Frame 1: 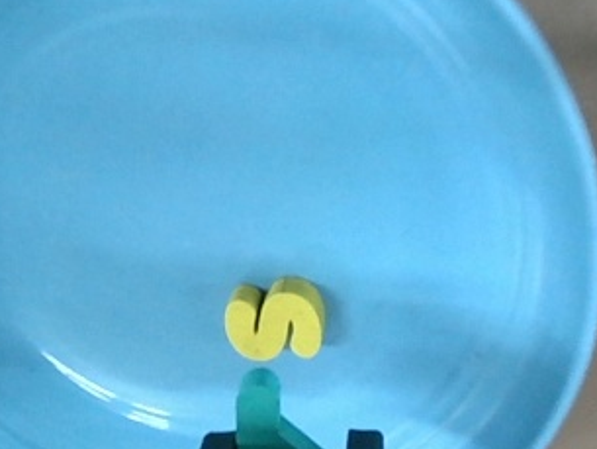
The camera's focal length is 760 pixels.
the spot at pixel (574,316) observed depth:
17.2 centimeters
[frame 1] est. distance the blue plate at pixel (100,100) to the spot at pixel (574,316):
12.1 centimeters
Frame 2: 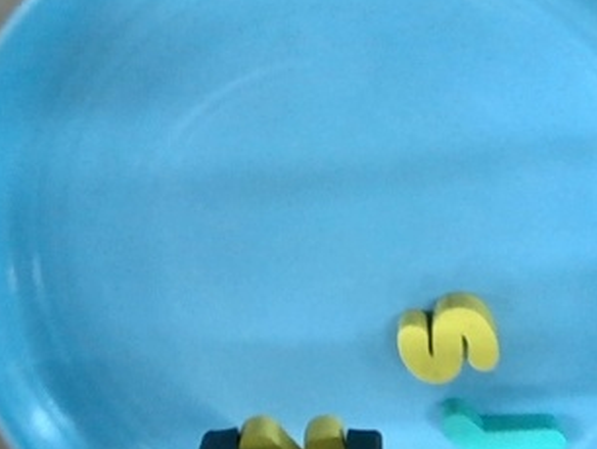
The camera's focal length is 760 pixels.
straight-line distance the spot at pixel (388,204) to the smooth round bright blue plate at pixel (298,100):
3.3 centimeters
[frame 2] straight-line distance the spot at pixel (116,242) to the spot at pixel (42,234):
1.8 centimeters
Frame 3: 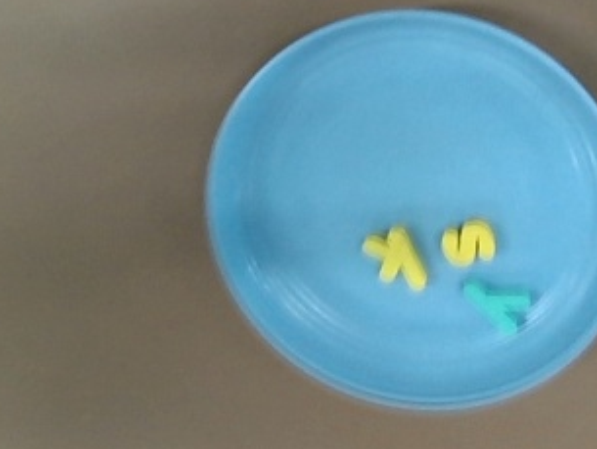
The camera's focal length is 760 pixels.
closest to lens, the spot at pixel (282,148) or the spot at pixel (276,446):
the spot at pixel (282,148)
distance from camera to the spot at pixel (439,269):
37.2 centimeters
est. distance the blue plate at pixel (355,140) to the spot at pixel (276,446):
19.7 centimeters
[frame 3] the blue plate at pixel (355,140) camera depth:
35.6 centimeters
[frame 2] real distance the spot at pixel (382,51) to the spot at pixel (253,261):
6.4 centimeters
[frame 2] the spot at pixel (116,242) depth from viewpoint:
20.0 centimeters
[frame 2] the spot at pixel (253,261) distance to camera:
19.7 centimeters
